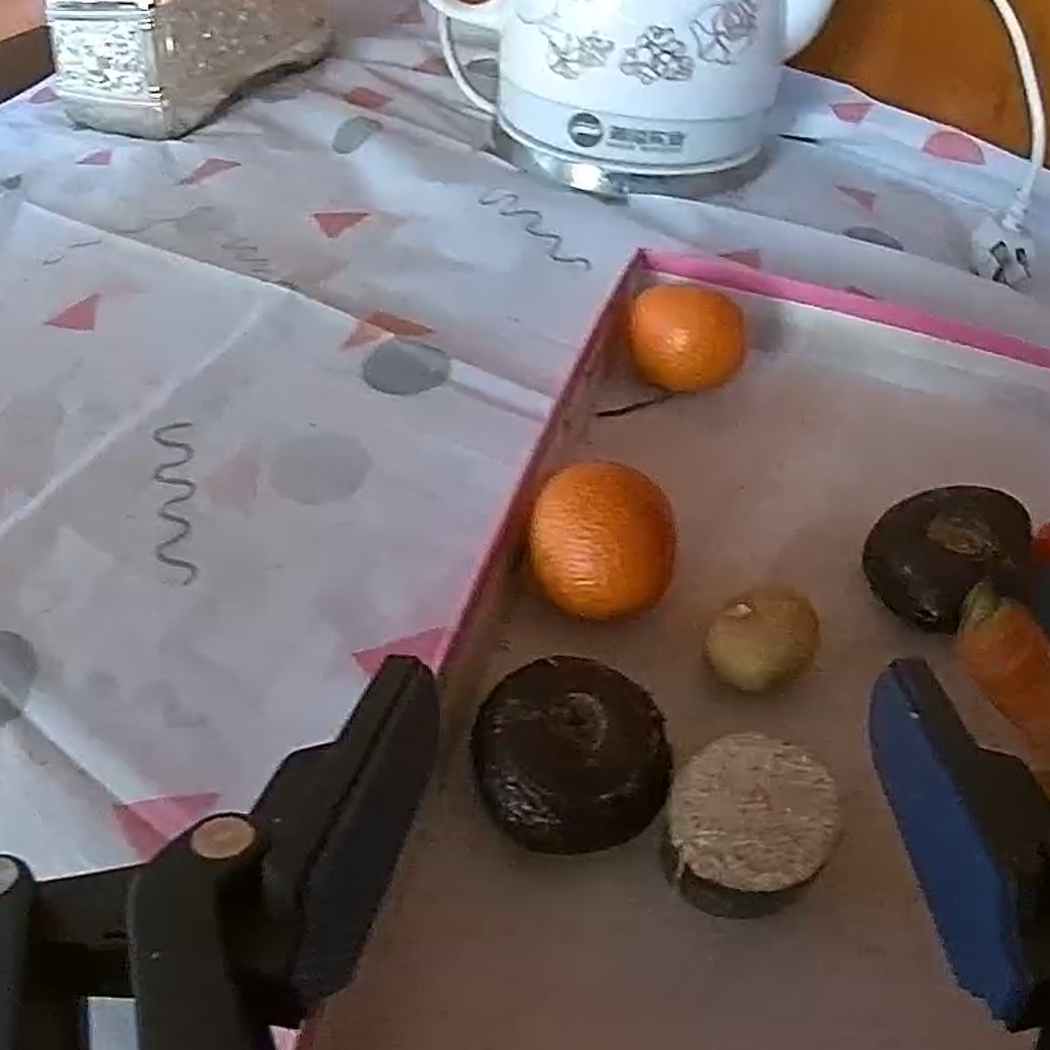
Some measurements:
Question: distance camera the tan round fruit near x=762, y=638
Answer: Somewhere near 193 millimeters.

Question: Which has the lower depth value, the orange near x=601, y=520 or the dark round fruit near x=571, y=749?
Answer: The dark round fruit is closer.

Question: Am I right that the tan round fruit near x=762, y=638 is wider than 44 millimeters?
Answer: No

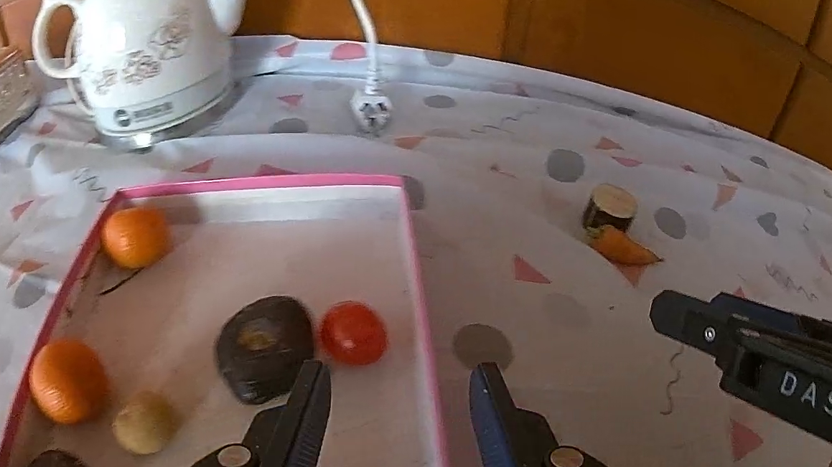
Question: distance camera the white ceramic kettle
Answer: Somewhere near 277 millimeters.

Question: Which has the lower depth value, the pink-rimmed shallow tray or the red tomato?
Answer: The red tomato is closer.

